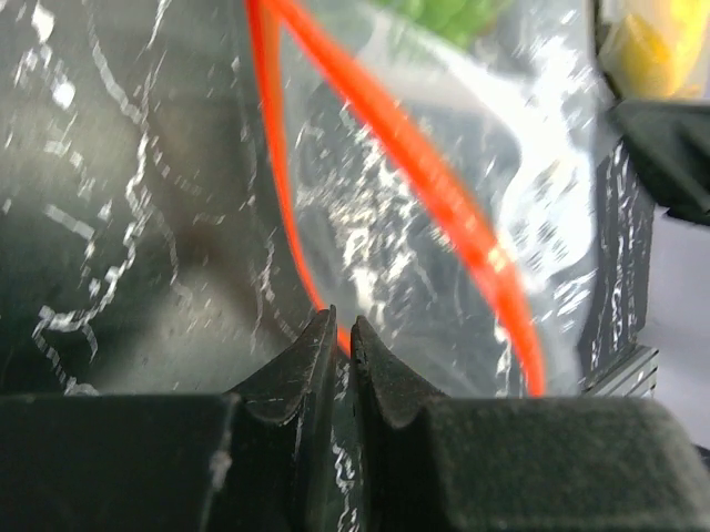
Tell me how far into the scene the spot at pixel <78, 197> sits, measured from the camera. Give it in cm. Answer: Roughly 15.6 cm from the viewpoint.
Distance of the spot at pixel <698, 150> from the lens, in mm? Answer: About 250 mm.
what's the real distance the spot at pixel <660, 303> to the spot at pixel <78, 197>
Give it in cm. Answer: I'd say 73.1 cm.
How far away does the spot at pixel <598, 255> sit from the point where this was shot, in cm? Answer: It's about 47.5 cm away.
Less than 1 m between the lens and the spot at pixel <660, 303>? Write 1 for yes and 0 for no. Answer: 1
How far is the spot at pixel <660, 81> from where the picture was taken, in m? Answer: 0.380 m.
